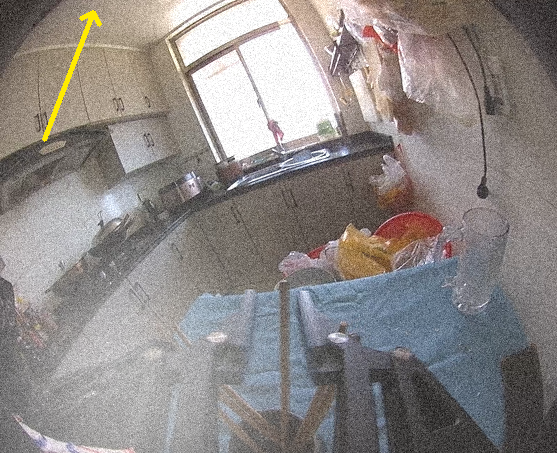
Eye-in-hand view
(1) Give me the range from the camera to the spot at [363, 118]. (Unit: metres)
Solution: 1.3 m
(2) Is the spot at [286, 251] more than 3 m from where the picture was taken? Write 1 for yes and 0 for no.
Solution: 0
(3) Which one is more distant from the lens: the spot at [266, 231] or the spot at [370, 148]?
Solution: The spot at [266, 231]
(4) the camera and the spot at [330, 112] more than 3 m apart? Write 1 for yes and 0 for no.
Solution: 0
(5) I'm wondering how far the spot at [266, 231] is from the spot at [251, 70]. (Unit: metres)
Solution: 1.4 m
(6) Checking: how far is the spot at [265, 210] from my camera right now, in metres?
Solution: 1.4 m
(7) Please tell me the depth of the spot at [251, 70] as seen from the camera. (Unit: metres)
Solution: 1.4 m
